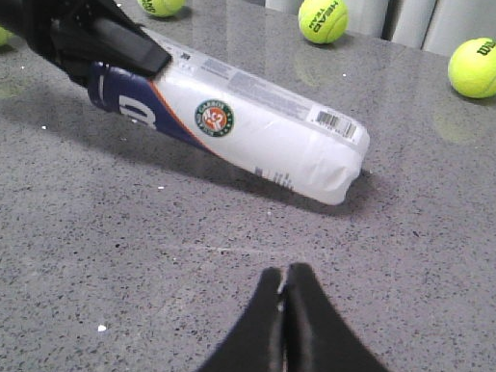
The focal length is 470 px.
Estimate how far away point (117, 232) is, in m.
0.35
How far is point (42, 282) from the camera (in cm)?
31.2
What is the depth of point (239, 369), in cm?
7.2
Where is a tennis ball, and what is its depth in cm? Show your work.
Pixel: (480, 63)
Endpoints: (479, 38), (479, 97)
Span in pixels = 97 - 38 = 59 px
Real span: about 6.6 cm
Depth = focal length * real span / span in pixels = 470 * 6.6 / 59 = 52.6 cm
